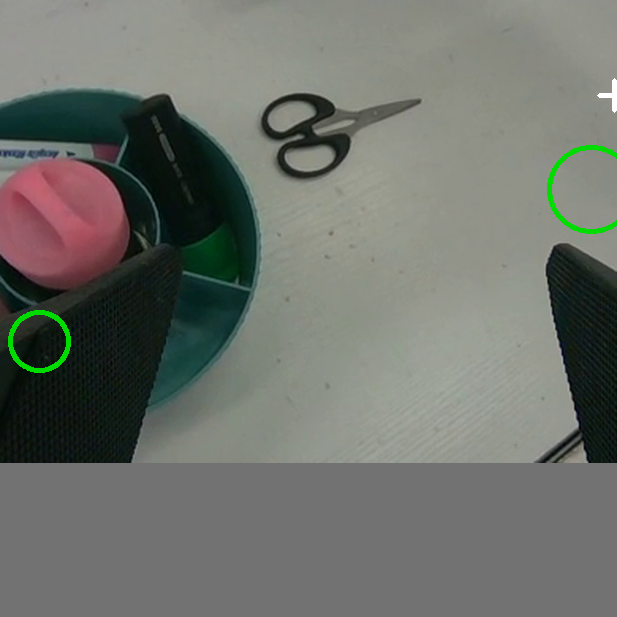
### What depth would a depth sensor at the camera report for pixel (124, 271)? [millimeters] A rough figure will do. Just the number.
131

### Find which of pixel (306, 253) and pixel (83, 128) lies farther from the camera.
pixel (306, 253)

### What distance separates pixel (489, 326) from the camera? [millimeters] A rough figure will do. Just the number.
401

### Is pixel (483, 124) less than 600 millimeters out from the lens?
yes

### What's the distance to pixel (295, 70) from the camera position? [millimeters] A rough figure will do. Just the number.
423

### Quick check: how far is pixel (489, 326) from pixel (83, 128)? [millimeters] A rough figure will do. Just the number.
270

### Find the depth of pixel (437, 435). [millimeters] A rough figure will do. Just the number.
376

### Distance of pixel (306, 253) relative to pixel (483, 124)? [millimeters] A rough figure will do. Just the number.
167

